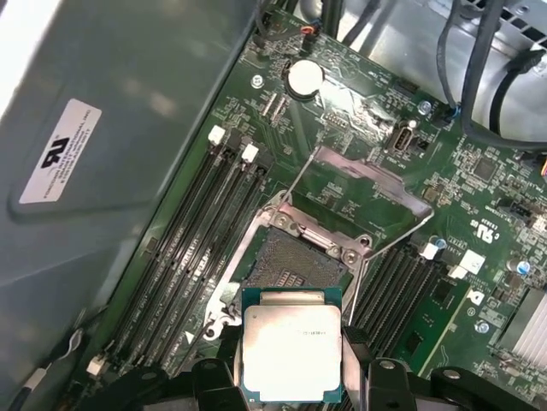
Operator: Is the cpu at 293,353 or is pixel 52,107 the farther one from the camera?
a. pixel 52,107
b. the cpu at 293,353
Robot: b. the cpu at 293,353
Operator: What is the distance between the camera and the socket at 295,260?
a. 17.2 inches
b. 8.0 inches
Robot: b. 8.0 inches
Operator: If I'm looking through this camera, how far away is pixel 271,338?
a. 2.8 inches
b. 5.6 inches
c. 1.4 inches
d. 0.7 inches
Robot: b. 5.6 inches
Operator: How much distance separates the camera from pixel 220,366?
a. 7.3 inches
b. 4.2 inches
Robot: b. 4.2 inches
Operator: Compute the depth of pixel 150,342 in camera coordinates.
a. 8.1 inches
b. 38.6 inches
c. 84.2 inches
d. 17.7 inches
Robot: a. 8.1 inches
Operator: At what distance from the camera does pixel 283,319 appear?
a. 5.6 inches
b. 3.9 inches
Robot: a. 5.6 inches
Operator: What is the distance between the camera and pixel 23,221?
a. 2.0 inches
b. 1.1 inches
c. 3.5 inches
Robot: c. 3.5 inches
